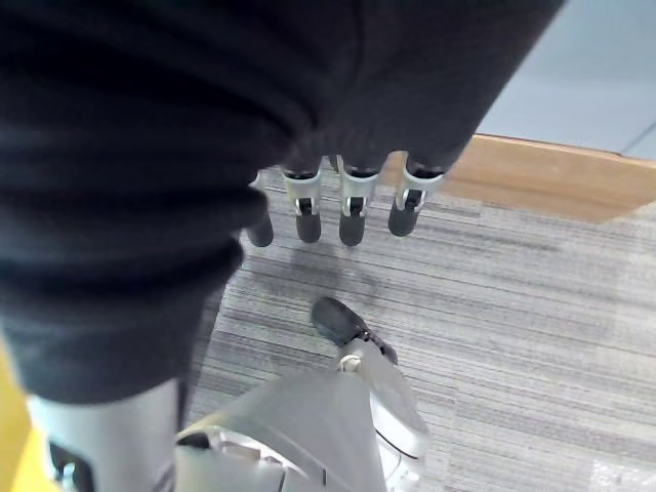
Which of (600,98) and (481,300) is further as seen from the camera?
(481,300)

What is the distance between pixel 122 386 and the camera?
6.0 cm

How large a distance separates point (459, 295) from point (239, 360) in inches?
16.74

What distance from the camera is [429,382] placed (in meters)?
0.59

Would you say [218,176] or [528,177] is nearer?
[218,176]

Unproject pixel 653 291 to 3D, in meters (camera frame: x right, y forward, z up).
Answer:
(0.630, 0.589, -0.054)

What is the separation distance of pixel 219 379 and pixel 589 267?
0.71 metres

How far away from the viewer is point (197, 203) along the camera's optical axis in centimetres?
6.0

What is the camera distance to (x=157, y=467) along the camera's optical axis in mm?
87

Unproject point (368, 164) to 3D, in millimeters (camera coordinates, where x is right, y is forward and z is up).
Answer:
(21, 124, 38)

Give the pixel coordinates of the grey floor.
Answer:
(534,298)

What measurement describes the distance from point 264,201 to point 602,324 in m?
0.75

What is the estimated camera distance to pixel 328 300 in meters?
0.57

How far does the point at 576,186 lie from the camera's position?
511 millimetres

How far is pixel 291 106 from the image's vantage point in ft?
0.22

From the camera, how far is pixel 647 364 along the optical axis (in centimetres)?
56.6

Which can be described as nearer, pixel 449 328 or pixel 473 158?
pixel 473 158

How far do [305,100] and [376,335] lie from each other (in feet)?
1.86
